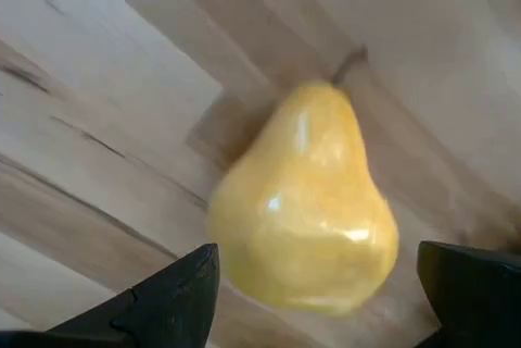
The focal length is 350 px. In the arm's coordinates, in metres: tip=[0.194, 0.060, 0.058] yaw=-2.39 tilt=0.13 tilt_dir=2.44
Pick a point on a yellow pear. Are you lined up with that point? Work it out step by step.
Yellow pear: at (301, 226)
Spot straight below the gripper: (320, 250)
Offset right in the picture ≈ -0.006 m
Offset up in the picture ≈ 0.008 m
Picture right, in the arm's axes = (cos(yaw), sin(yaw)) = (cos(-2.39), sin(-2.39)) = (-0.731, -0.683)
Picture up, in the arm's axes = (-sin(yaw), cos(yaw)) = (0.683, -0.731)
Move = offset right × picture right + offset up × picture up = -0.006 × (-0.731, -0.683) + 0.008 × (0.683, -0.731) = (0.010, -0.002) m
Target = tip + move = (0.194, 0.060) + (0.010, -0.002) = (0.204, 0.058) m
Length of the move = √(0.010² + (-0.002)²) = 0.010 m
Lined up (within 0.02 m)? 0.010 < 0.02, so yes
